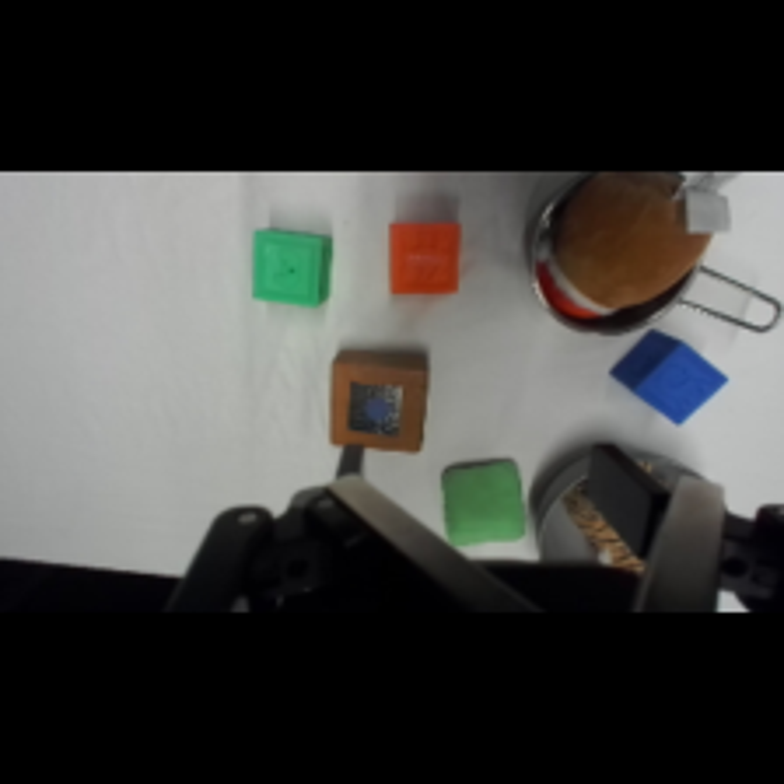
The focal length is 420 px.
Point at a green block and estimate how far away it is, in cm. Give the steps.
Position in the image: (292, 267)
Endpoints: (292, 232), (292, 302)
Span in the image = 302 - 232 = 70 px
Physical span ≈ 5.6 cm
Depth = focal length × physical span / span in the image = 420 × 5.6 / 70 = 33.6 cm
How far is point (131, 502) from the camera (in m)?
0.492
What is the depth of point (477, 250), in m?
0.382
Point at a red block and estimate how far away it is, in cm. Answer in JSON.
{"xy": [425, 257], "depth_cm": 33.7}
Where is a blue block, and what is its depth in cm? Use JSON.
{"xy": [670, 376], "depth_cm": 36.1}
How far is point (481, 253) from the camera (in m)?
0.383
